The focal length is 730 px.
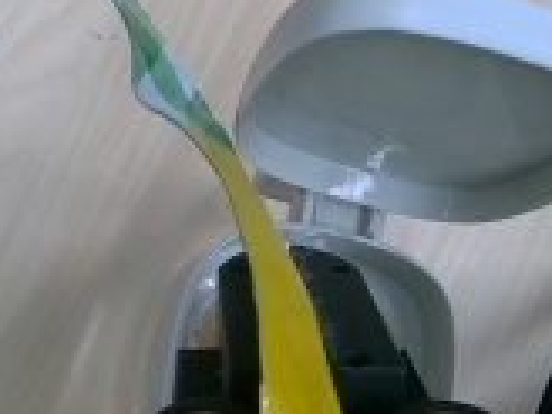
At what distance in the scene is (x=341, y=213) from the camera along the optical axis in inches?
7.52

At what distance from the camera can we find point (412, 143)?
17.3cm

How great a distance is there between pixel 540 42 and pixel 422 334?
0.097 metres

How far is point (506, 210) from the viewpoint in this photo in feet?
0.604

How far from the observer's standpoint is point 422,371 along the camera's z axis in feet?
0.649

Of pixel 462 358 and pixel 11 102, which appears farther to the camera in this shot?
pixel 462 358

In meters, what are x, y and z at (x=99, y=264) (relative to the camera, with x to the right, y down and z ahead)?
(-0.067, 0.022, 0.273)

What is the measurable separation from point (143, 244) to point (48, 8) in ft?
0.335

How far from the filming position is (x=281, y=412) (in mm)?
77

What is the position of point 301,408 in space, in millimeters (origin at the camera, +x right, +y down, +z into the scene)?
(3, 22, 78)

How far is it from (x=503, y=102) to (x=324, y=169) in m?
0.052

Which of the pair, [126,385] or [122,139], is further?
[122,139]

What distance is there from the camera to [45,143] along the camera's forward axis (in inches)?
10.95

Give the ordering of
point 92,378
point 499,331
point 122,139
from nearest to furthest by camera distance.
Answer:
point 92,378, point 122,139, point 499,331

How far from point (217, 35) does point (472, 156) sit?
163 millimetres

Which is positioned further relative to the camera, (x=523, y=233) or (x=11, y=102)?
(x=523, y=233)

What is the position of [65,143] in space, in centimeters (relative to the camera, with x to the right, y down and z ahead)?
(-8.2, -2.4, 28.0)

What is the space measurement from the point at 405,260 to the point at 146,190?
0.126m

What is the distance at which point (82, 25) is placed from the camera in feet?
0.962

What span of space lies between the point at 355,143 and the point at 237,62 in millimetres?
141

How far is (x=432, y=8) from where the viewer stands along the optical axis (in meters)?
0.120

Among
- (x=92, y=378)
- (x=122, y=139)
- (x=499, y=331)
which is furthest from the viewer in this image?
(x=499, y=331)

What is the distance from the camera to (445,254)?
31.3 centimetres
